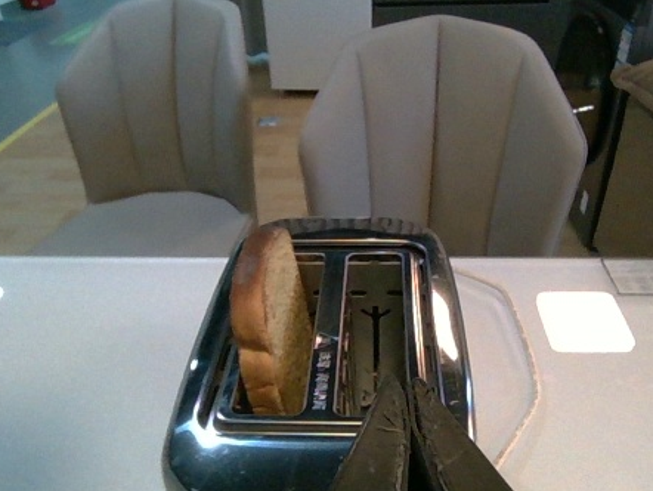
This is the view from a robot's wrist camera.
Q1. closer one? the spot at 316,405 / the spot at 361,374
A1. the spot at 316,405

Q2. ok so the spot at 401,108 and the spot at 432,357, which one is further away from the camera in this shot
A2. the spot at 401,108

Q3. Seen from the camera, which is farther off, the spot at 204,76 or the spot at 331,176?
A3. the spot at 204,76

